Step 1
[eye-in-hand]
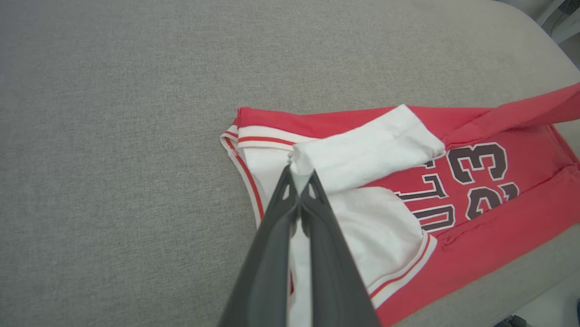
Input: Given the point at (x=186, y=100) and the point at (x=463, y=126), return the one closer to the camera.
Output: point at (x=186, y=100)
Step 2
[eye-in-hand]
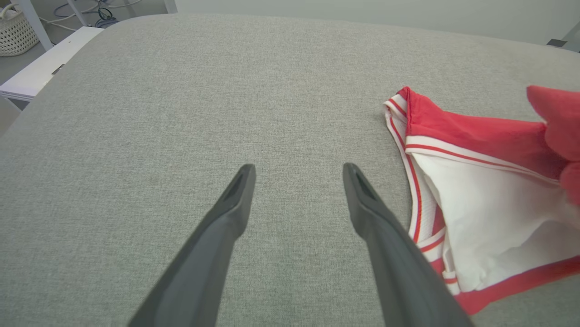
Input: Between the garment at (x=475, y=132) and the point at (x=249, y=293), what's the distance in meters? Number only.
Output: 0.261
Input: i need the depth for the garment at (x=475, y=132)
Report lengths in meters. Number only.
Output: 0.220
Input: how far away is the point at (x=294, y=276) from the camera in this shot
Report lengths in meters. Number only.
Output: 0.168
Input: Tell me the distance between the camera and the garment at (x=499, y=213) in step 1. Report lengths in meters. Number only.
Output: 0.217
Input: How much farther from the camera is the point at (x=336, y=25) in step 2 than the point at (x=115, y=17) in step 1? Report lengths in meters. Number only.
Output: 0.137
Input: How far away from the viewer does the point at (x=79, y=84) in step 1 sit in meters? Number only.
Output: 0.198
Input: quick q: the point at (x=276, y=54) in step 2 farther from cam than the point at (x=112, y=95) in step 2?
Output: Yes.
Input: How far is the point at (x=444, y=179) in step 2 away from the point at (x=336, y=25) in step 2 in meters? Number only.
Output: 0.310
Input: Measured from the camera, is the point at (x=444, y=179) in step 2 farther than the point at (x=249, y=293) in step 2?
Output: Yes.
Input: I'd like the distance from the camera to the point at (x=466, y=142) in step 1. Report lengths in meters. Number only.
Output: 0.235
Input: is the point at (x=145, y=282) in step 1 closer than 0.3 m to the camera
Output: Yes.
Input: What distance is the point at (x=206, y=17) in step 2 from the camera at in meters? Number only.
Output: 0.367
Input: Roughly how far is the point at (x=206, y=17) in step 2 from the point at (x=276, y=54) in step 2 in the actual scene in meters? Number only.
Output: 0.168
